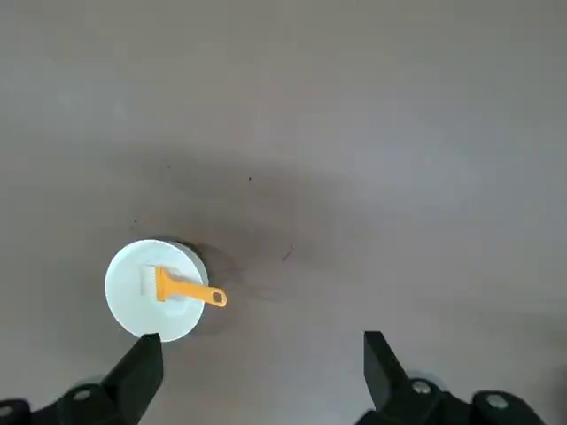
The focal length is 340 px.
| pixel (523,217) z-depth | 36.3 cm |
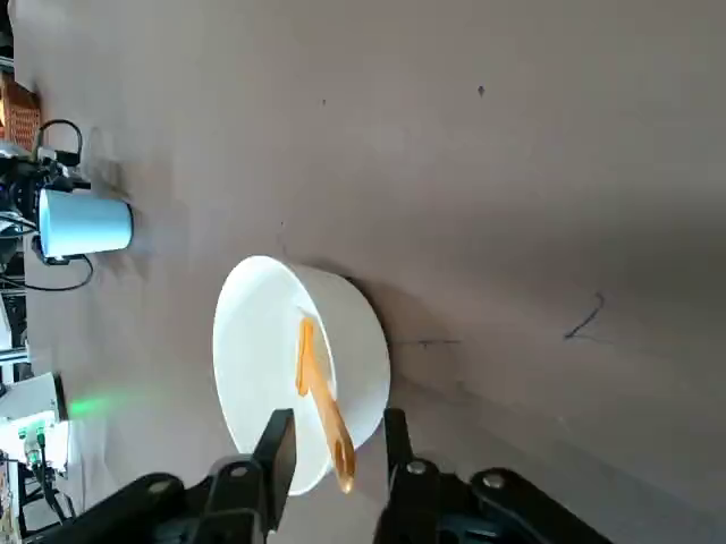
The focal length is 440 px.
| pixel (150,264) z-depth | 48.4 cm |
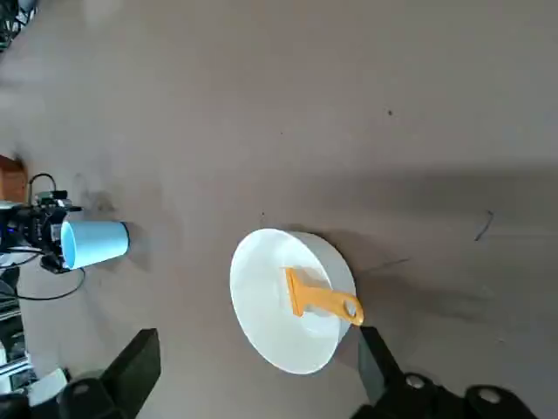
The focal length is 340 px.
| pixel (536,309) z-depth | 19.3 cm |
